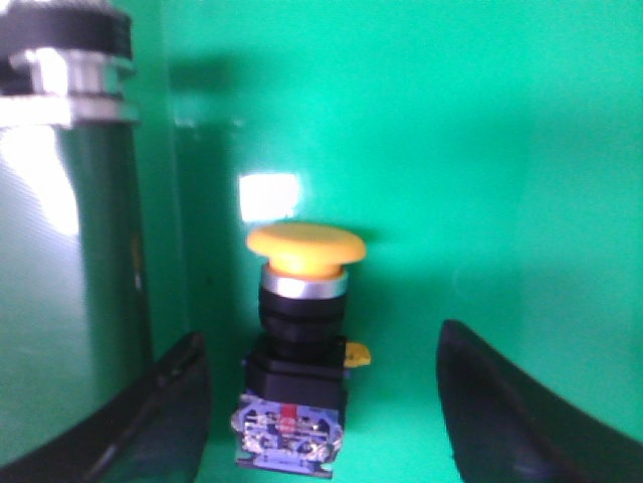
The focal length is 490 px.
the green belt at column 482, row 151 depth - 6.9 inches.
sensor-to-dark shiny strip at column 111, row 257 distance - 4.7 inches.
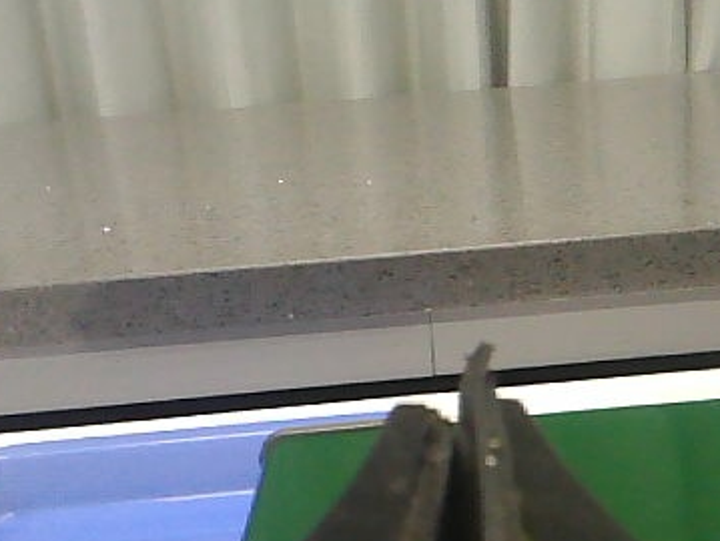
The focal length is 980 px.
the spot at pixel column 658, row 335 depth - 23.8 inches.
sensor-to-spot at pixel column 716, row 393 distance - 22.5 inches.
